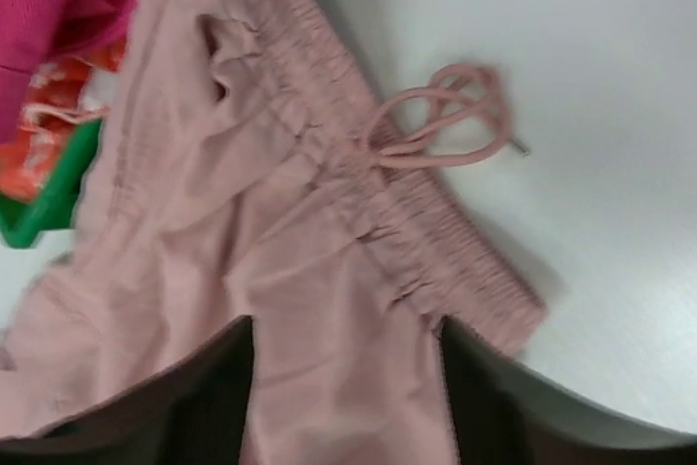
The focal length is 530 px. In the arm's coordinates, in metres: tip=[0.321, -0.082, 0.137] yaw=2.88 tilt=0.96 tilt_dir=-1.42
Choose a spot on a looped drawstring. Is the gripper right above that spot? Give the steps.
Looped drawstring: pixel (442, 127)
Going straight down, the gripper lands at: (466, 295)
Error right in the image ≈ -0.008 m
Error up in the image ≈ 0.077 m
Image right, in the arm's axes = (cos(yaw), sin(yaw)) = (cos(2.88), sin(2.88)) = (-0.966, 0.259)
Image up, in the arm's axes = (-sin(yaw), cos(yaw)) = (-0.259, -0.966)
Move = error right * image right + error up * image up = -0.008 * (-0.966, 0.259) + 0.077 * (-0.259, -0.966) = (-0.012, -0.076) m
Goal = tip + move = (0.321, -0.082) + (-0.012, -0.076) = (0.309, -0.158) m
Distance to move = sqrt((-0.012)^2 + (-0.076)^2) = 0.077 m
Lined up (within 0.02 m)? 0.077 >= 0.02, so no
